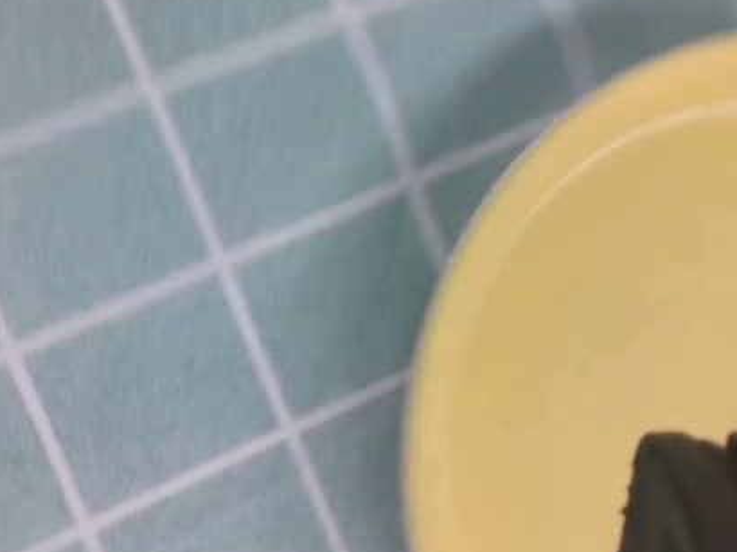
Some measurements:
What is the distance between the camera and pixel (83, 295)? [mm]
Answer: 241 mm
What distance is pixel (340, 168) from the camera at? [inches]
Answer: 9.9 in
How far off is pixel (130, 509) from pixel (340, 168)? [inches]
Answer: 3.6 in
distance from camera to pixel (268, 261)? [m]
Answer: 0.248 m
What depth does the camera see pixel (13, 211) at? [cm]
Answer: 23.9 cm
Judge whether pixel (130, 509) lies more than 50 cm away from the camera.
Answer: nope
